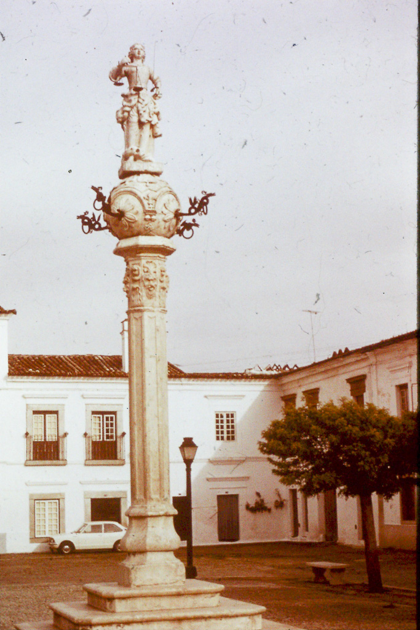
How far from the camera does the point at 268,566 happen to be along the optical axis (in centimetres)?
2261

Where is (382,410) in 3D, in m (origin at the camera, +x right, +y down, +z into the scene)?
(2.86, 1.58, 15.89)

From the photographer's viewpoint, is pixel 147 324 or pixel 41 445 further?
pixel 41 445

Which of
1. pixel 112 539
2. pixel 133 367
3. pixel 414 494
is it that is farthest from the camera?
pixel 112 539

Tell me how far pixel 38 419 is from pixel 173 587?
24.5 meters

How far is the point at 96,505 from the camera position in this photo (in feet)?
106

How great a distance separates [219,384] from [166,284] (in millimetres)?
25774

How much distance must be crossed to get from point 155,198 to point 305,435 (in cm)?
811

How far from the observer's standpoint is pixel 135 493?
8516 mm

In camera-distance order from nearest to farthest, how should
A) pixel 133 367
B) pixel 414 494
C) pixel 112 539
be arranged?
pixel 133 367 < pixel 414 494 < pixel 112 539

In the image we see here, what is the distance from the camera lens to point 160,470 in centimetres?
848

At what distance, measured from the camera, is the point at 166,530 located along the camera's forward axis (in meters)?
8.41

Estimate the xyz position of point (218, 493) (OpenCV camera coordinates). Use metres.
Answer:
(0.31, 6.34, 34.03)

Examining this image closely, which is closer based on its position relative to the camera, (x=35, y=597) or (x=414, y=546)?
(x=35, y=597)

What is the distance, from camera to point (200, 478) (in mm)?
33906

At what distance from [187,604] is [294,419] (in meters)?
8.37

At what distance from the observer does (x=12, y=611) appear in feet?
44.8

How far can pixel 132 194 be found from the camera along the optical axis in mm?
8836

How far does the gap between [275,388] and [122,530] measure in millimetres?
8324

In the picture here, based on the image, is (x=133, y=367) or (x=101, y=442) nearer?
(x=133, y=367)

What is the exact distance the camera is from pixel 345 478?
50.7 ft

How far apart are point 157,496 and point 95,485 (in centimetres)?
2441

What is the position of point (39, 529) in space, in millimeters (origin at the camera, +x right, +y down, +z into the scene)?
(-5570, 7008, 31234)
